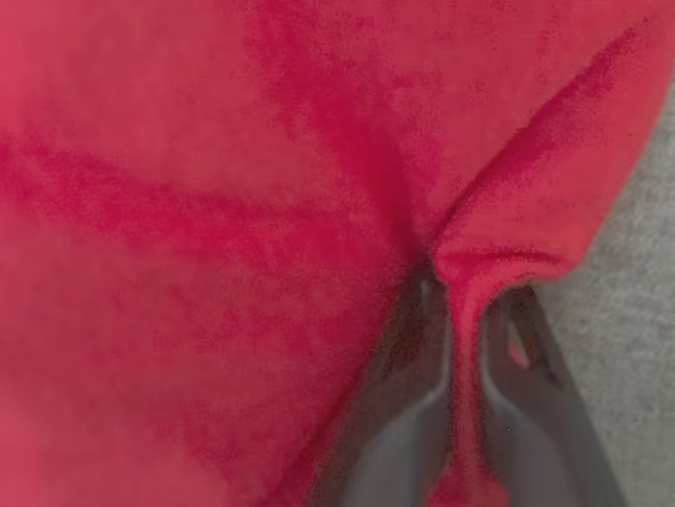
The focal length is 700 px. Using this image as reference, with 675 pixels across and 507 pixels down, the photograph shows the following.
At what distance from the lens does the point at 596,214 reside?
90 millimetres

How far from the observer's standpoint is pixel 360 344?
0.102 m

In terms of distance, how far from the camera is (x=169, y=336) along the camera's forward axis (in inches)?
4.25

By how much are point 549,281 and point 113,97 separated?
0.066 metres

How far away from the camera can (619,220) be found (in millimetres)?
91

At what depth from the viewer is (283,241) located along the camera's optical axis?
0.102m

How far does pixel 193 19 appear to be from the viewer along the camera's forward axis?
102mm

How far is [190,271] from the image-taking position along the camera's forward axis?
105 mm

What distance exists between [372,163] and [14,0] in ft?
0.179

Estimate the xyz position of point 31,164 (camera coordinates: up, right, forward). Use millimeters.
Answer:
(13, -43, 110)

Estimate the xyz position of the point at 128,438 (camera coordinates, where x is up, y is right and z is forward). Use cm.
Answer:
(-2.7, -3.0, 11.1)

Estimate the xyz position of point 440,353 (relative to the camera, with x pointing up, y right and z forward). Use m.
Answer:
(-0.012, 0.012, 0.082)

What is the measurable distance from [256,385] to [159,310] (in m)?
0.018

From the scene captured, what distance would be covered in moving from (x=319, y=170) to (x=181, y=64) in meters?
0.024

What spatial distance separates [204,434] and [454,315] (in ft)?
0.142

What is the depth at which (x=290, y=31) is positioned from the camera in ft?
0.324

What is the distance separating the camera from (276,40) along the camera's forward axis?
0.326ft

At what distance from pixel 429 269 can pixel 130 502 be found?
0.057 m
